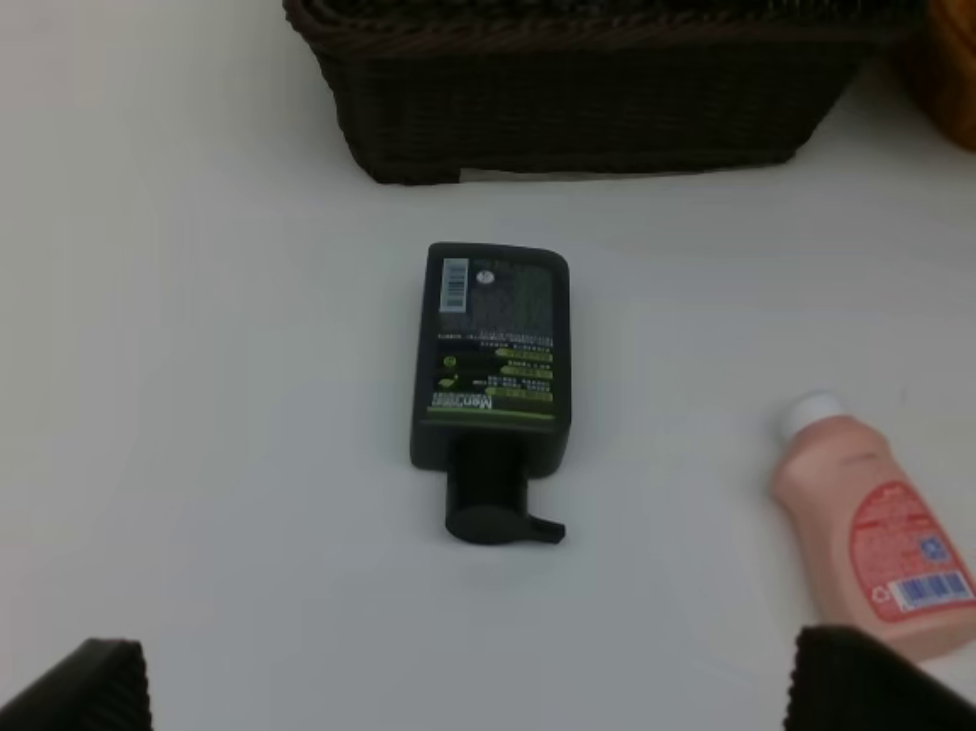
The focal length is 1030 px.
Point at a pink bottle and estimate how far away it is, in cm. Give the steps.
Location: (886, 570)
Edges: (785, 415), (933, 655)
Size in the image = √((933 − 785)² + (655 − 415)²) = 282 px
Real size ≈ 11.2 cm
Distance from the camera = focal length × real size ÷ size in the image = 1030 × 11.2 ÷ 282 = 40.9 cm
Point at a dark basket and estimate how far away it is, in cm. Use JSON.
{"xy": [449, 85], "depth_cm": 46.9}
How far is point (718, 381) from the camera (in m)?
0.467
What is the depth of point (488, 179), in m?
0.533
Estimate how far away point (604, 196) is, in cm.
53.2
